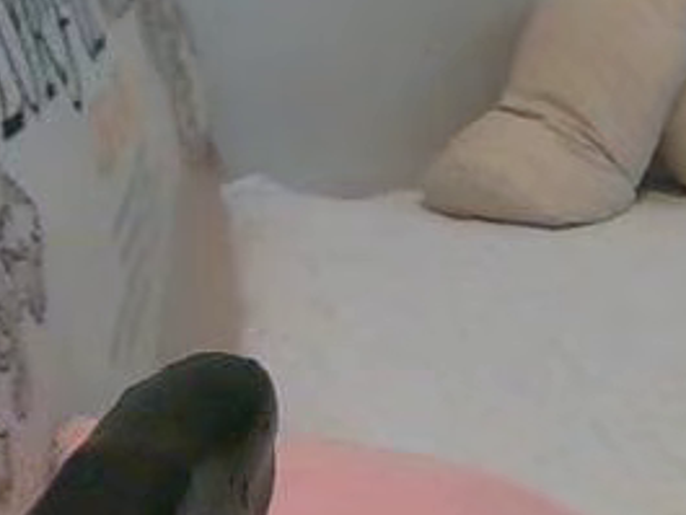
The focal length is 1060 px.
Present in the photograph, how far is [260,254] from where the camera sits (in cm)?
108.9

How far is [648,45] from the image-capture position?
118.7cm

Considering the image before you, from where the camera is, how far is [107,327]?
513 millimetres

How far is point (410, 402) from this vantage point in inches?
30.01

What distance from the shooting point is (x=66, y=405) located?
15.94 inches

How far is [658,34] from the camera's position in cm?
118.8

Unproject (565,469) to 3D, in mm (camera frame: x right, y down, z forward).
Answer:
(143, 136, 667)

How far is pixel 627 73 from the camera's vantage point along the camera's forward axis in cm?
118.8

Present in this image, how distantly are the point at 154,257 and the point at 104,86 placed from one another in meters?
0.12

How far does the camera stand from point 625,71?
3.898ft

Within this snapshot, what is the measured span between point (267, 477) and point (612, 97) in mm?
1141

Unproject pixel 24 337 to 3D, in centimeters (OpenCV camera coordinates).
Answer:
(-10.8, 2.8, 37.5)

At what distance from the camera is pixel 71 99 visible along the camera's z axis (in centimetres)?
56.2

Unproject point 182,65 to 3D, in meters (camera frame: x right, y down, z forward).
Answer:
(-0.171, -0.205, 1.192)
